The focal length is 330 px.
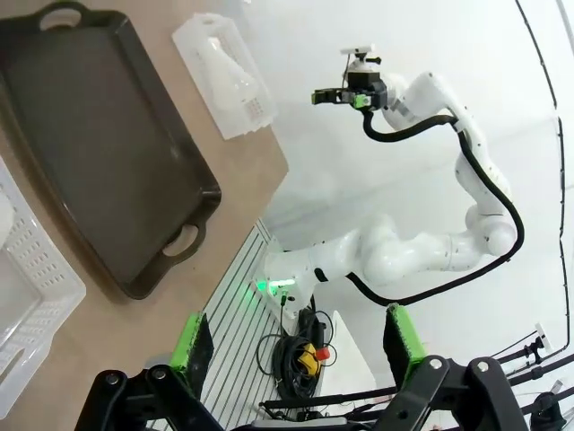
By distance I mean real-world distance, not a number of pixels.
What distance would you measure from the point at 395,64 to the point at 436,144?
0.447m

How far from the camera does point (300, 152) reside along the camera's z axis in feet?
5.491

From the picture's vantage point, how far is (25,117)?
27.1 cm

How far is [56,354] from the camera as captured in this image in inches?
9.68

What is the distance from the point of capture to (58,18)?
12.45 inches

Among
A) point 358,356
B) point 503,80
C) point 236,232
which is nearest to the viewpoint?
point 236,232

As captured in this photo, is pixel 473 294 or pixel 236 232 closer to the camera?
pixel 236 232

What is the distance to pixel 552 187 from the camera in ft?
4.233

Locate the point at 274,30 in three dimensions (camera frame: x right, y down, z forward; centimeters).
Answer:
(-5.5, -87.3, 132.7)

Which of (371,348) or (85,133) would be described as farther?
(371,348)

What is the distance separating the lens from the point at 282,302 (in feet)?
3.084

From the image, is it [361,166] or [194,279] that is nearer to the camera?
[194,279]

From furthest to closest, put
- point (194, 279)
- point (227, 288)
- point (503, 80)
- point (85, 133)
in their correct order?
point (503, 80)
point (227, 288)
point (194, 279)
point (85, 133)

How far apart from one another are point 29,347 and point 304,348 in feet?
2.930

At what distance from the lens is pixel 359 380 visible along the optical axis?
1366mm

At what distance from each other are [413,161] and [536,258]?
958 millimetres

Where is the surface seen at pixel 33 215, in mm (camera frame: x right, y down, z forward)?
(-207, -3, 209)

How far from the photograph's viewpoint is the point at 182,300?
0.437m

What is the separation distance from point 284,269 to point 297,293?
0.086 metres

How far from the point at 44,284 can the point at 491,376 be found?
326mm

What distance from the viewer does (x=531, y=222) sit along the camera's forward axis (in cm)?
140.8

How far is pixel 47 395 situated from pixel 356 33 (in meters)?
1.526

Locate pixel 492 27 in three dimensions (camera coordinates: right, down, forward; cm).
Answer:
(89.7, -83.7, 103.5)
